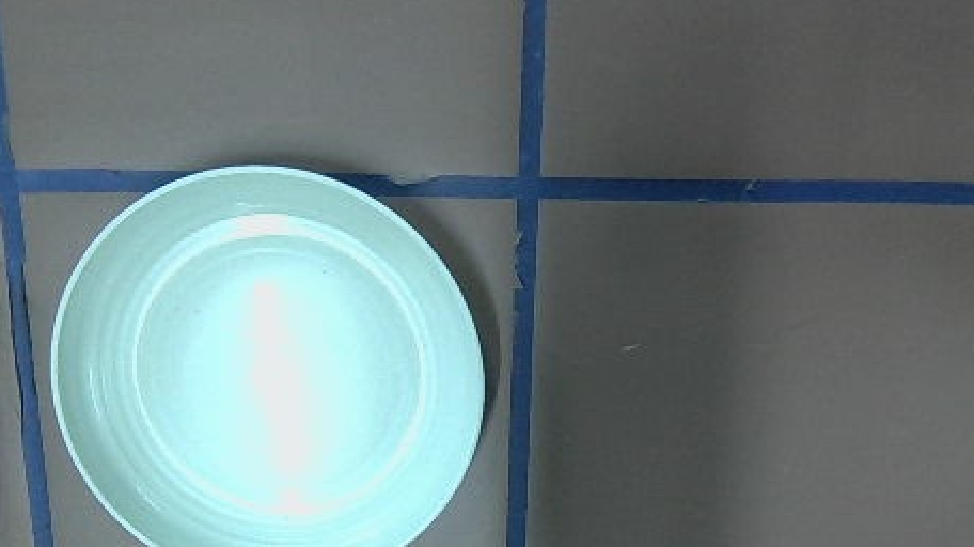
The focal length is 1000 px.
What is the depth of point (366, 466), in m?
0.48
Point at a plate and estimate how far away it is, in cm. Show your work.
Pixel: (268, 374)
Opposite edges: (52, 378), (483, 378)
Size in pixels = 483 - 52 = 431 px
Real size ≈ 19.8 cm
Distance = focal length * real size / size in pixels = 1000 * 19.8 / 431 = 45.9 cm
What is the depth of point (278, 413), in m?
0.48
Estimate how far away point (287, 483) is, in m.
0.49
